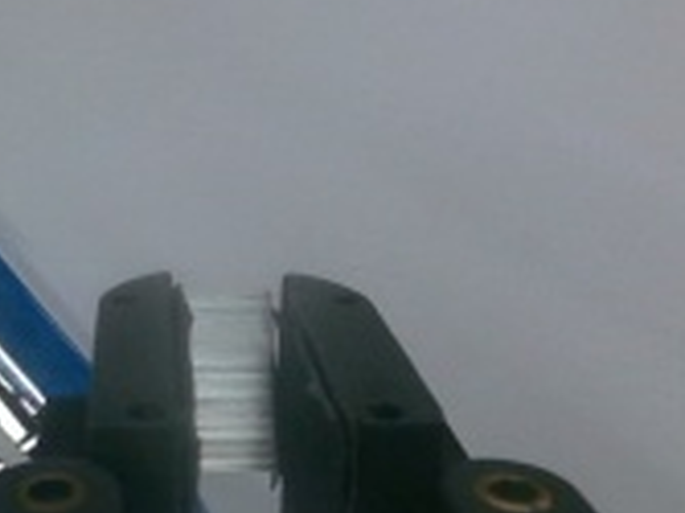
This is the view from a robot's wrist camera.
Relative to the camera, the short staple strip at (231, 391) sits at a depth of 9.4 centimetres.
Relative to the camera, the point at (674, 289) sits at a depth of 21.0 centimetres.
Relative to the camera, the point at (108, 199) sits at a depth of 20.6 centimetres.
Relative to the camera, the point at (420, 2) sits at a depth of 25.9 centimetres.
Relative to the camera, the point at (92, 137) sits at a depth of 21.7 centimetres.
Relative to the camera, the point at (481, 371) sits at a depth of 19.1 centimetres.
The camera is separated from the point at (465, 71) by 24.4 centimetres.
